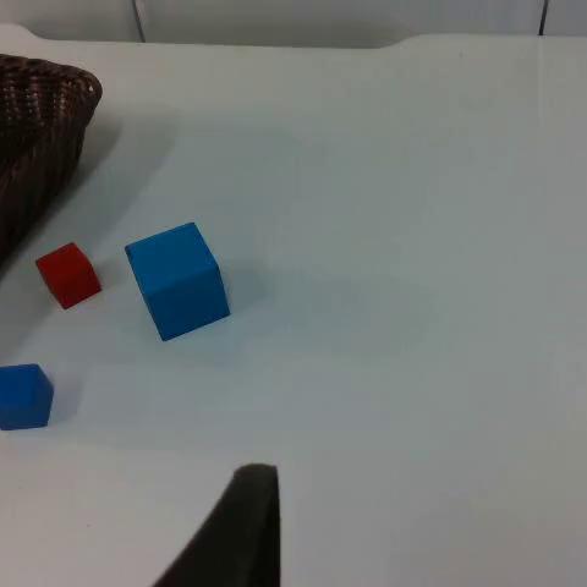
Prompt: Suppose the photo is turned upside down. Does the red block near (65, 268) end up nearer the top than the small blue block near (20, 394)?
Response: no

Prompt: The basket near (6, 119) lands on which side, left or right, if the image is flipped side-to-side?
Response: right

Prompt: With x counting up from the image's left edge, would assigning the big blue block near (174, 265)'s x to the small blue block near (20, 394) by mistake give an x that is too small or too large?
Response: too large

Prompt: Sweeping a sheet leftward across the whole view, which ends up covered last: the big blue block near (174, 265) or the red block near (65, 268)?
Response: the red block

